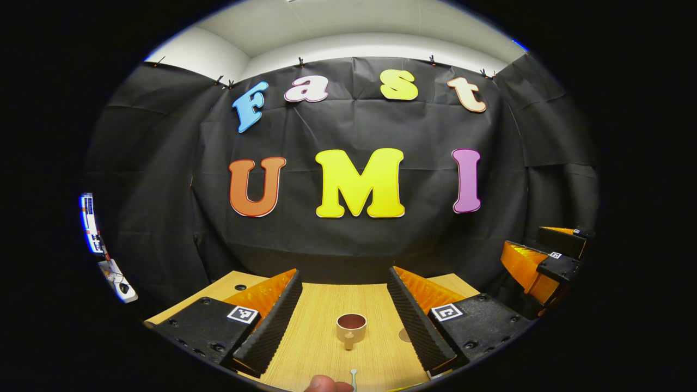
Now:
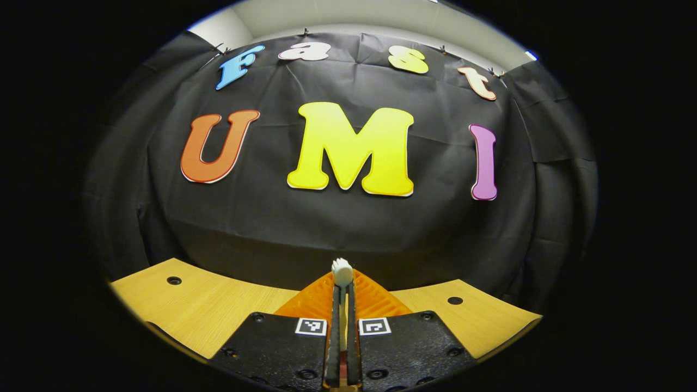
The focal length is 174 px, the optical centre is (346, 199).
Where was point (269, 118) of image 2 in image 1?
[293, 164]
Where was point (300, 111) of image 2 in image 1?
[317, 159]
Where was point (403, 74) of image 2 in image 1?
[395, 105]
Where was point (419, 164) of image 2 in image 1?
[409, 190]
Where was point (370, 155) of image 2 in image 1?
[371, 190]
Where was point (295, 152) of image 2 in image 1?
[318, 192]
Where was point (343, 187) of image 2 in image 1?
[354, 215]
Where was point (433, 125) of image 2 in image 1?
[421, 154]
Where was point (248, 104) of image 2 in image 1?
[274, 151]
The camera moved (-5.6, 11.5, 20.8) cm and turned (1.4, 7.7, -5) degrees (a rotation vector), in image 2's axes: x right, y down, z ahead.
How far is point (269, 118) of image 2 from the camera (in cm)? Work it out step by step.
Same point in image 1: (293, 164)
Lens distortion: too large to triangulate
Depth by eye ≈ 43.8 cm
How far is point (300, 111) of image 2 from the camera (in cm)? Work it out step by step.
Same point in image 1: (317, 159)
Lens distortion: too large to triangulate
Depth by eye ≈ 44.3 cm
